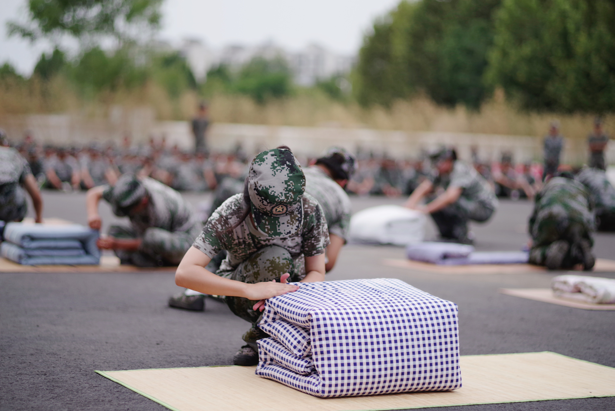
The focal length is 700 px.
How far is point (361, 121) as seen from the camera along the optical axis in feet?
107

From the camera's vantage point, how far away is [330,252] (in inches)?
188

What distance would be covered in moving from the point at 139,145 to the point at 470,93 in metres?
22.6

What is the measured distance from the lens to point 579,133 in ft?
85.4

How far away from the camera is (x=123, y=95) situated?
1228 inches

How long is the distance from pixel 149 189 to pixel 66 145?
20935 millimetres

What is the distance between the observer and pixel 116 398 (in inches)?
119

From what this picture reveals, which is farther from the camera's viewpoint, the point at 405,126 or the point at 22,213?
the point at 405,126

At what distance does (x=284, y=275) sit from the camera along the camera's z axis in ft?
11.5

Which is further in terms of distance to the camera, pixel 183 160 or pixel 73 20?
pixel 73 20

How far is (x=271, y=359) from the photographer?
3500 millimetres

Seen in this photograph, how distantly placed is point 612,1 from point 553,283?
25143 mm

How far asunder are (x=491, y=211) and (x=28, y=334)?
24.9ft

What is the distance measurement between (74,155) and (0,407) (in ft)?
56.2

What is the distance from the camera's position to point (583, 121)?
87.9 feet

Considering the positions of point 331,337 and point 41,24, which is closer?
point 331,337

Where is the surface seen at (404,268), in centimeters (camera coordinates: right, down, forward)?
(108, 70, 778)

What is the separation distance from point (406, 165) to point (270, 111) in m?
12.0

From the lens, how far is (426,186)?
404 inches

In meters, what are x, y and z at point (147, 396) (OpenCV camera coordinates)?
(-0.71, 0.84, 3.07)

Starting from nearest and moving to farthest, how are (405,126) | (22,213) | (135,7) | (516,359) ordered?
(516,359) < (22,213) < (405,126) < (135,7)

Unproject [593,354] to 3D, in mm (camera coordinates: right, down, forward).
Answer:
(1791, 931, 4359)

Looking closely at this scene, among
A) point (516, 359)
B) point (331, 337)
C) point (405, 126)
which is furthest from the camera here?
point (405, 126)
